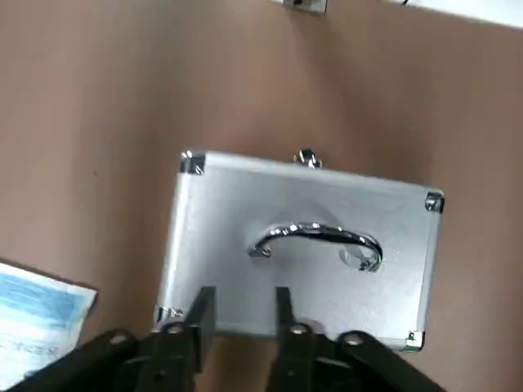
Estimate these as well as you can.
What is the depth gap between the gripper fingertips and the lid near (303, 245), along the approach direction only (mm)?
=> Still 122 millimeters.
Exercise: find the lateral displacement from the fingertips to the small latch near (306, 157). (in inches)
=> Approximately 2.0 inches to the right.
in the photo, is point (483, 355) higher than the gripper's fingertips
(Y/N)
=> N.
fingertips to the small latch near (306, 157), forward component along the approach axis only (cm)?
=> 19.6 centimeters in the pointing direction.
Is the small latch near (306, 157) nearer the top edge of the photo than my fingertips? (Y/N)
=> Y.
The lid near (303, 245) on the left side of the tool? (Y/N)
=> N
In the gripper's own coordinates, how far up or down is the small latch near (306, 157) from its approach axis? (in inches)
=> The gripper should go 2.9 inches up.
